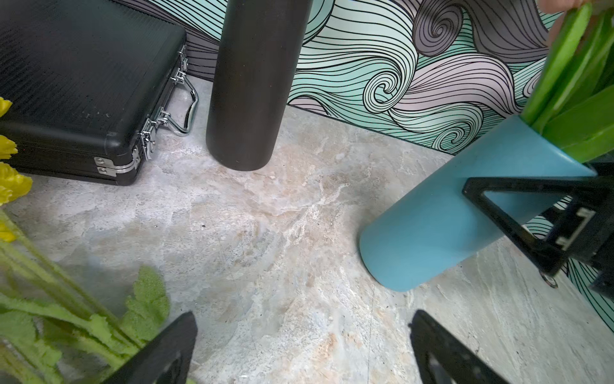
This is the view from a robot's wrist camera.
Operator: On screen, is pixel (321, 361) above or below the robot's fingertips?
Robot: Below
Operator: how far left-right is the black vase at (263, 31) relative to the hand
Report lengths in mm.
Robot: Left by 38 mm
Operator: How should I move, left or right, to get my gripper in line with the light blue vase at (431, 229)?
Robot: Right
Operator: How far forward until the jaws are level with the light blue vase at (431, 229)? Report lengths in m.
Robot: 0.127 m
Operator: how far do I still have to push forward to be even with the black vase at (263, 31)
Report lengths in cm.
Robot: 18.8 cm
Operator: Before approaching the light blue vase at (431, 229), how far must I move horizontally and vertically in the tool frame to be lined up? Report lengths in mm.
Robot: Right by 137 mm, down by 46 mm
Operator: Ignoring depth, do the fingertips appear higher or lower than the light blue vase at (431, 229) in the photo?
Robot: Lower
